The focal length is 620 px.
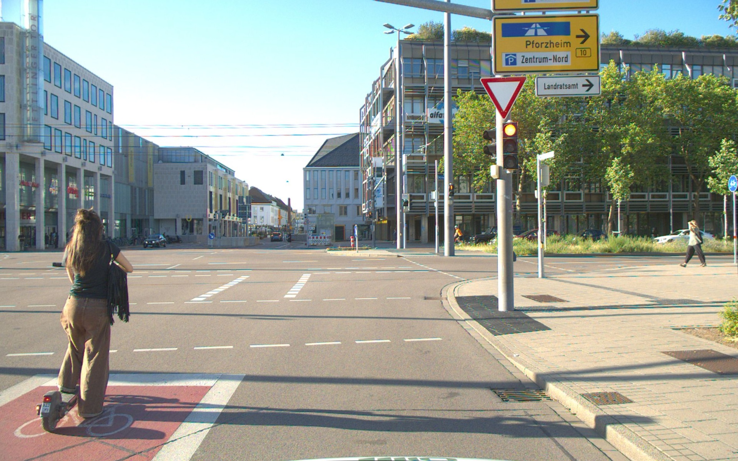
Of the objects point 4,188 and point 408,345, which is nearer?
point 408,345

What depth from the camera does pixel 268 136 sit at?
3666 centimetres

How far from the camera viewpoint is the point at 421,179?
6715 cm

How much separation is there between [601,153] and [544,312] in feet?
169

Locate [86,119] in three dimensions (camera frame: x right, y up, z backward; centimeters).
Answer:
(-3578, 1268, -7690)

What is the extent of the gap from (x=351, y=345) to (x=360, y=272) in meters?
12.3

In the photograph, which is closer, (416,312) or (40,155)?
(416,312)

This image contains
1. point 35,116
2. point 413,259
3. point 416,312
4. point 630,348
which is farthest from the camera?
point 35,116

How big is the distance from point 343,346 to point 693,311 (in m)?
6.12

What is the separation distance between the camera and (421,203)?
65.9 metres

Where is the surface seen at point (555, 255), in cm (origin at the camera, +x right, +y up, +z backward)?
(854, -129, -2926)

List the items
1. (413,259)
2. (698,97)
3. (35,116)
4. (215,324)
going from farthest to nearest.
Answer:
1. (35,116)
2. (698,97)
3. (413,259)
4. (215,324)

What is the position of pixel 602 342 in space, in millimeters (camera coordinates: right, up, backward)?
(2915, -1408, -7958)

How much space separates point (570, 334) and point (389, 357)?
9.27 feet

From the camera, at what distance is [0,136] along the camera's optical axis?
60.2 metres

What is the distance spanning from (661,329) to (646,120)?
5402 centimetres

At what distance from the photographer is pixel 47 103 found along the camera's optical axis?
2625 inches

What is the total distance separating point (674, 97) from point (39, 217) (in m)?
63.6

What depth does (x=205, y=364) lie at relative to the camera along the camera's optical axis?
689 cm

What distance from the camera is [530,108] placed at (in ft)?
197

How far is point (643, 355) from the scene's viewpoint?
7.12 meters

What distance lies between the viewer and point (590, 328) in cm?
893
